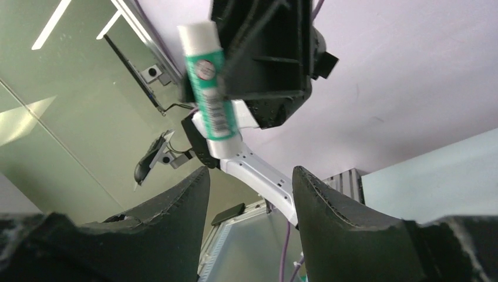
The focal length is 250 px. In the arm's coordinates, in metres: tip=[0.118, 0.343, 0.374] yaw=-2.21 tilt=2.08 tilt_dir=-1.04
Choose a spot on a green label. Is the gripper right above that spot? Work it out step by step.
Green label: pixel (210, 88)
Spot straight below the gripper: (250, 171)
Error right in the image ≈ 0.011 m (measured parallel to the ground, though from here the point appears left of the landing spot)
Error up in the image ≈ -0.010 m (measured parallel to the ground, though from here the point appears above the landing spot)
Image right, in the arm's axes = (cos(yaw), sin(yaw)) = (cos(-2.21), sin(-2.21)) = (-0.597, -0.803)
Image up, in the arm's axes = (-sin(yaw), cos(yaw)) = (0.803, -0.597)
Move = error right × image right + error up × image up = 0.011 × (-0.597, -0.803) + (-0.010) × (0.803, -0.597) = (-0.015, -0.003) m
New position = tip + move = (0.118, 0.343) + (-0.015, -0.003) = (0.103, 0.340) m
Length of the move = √((-0.015)² + (-0.003)²) = 0.015 m
Lined up (within 0.02 m)? 0.015 < 0.02, so yes
